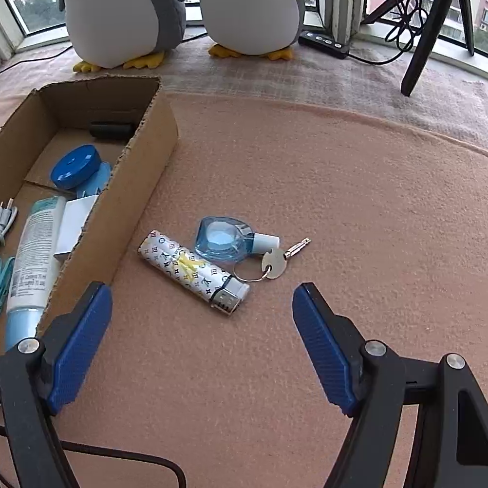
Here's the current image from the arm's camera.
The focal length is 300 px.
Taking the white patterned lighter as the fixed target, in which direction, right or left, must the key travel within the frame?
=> left
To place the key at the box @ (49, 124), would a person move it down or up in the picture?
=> up
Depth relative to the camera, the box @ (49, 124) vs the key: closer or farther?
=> farther
